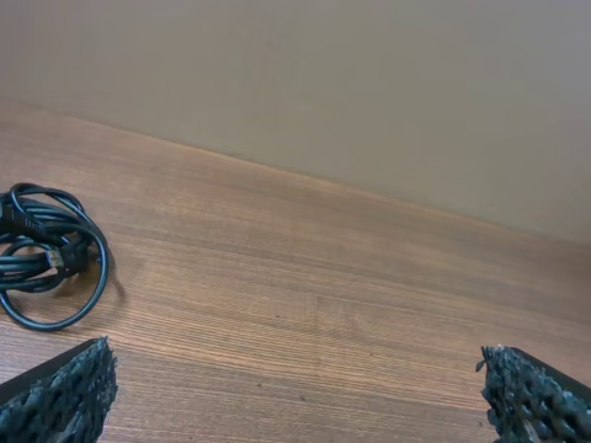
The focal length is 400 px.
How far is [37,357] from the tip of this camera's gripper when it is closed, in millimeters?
247

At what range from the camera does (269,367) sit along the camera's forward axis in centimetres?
30.5

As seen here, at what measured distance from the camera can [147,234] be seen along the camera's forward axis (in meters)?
0.40

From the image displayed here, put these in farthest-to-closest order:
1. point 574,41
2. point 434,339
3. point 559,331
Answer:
1. point 574,41
2. point 559,331
3. point 434,339

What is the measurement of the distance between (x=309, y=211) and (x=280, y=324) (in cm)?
21.7

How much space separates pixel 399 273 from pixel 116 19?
0.49 metres

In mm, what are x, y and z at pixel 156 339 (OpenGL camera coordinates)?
(-103, -88, -301)

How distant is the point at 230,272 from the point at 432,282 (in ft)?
0.78

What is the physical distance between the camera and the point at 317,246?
18.37 inches

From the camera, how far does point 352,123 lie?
599mm

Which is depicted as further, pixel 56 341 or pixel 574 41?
pixel 574 41

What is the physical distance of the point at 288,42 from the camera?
21.44 inches

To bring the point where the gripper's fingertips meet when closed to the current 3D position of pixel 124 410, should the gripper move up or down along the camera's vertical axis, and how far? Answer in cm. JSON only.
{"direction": "down", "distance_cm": 8.3}

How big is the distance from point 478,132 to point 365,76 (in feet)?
0.65

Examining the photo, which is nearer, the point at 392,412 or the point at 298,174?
the point at 392,412

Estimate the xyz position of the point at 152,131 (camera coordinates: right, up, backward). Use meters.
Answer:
(-0.215, 0.136, -0.607)

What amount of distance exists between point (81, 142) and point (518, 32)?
0.60 m

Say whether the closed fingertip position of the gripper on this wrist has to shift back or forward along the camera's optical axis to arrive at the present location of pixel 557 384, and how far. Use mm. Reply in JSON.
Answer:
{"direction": "back", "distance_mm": 23}

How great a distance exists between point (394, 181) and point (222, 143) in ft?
0.92

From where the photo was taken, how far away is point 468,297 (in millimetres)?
458

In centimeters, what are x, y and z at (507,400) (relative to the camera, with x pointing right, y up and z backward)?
(4.9, -4.1, -8.9)

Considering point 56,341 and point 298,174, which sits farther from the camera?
point 298,174

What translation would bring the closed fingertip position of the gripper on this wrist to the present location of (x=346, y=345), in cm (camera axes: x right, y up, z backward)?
(4.2, -7.3, -25.0)

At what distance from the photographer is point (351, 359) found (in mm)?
332

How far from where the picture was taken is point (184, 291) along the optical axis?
350 mm

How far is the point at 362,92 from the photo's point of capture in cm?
57.6

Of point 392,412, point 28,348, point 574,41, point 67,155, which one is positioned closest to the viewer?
point 28,348
